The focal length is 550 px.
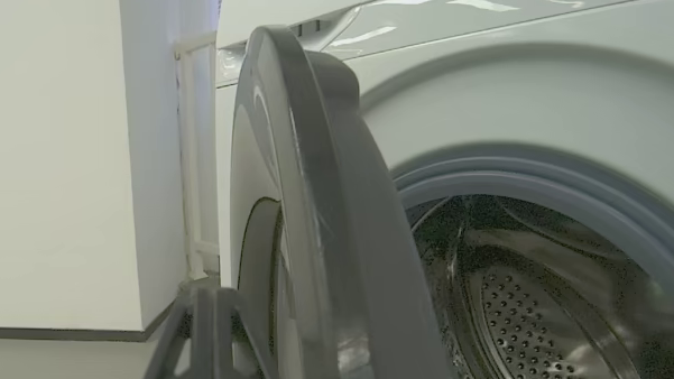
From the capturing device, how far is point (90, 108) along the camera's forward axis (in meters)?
1.571

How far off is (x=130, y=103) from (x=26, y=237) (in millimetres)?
600

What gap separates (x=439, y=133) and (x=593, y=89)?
0.091m

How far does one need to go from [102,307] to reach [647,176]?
1.521 m

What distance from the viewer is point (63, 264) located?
1.568 m

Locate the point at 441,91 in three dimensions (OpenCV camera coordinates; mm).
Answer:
(65, -63, 384)

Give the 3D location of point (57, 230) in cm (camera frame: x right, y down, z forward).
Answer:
(-87.3, 12.9, 158.3)

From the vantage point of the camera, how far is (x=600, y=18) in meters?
0.312

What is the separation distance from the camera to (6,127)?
162.6cm

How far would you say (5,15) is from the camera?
154.4 cm

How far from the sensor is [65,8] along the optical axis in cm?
152.1

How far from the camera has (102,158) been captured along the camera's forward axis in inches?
61.62

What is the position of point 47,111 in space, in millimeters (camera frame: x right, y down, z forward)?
(-924, -260, 1618)

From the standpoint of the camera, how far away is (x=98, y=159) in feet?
5.182

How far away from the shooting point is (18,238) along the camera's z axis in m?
1.594
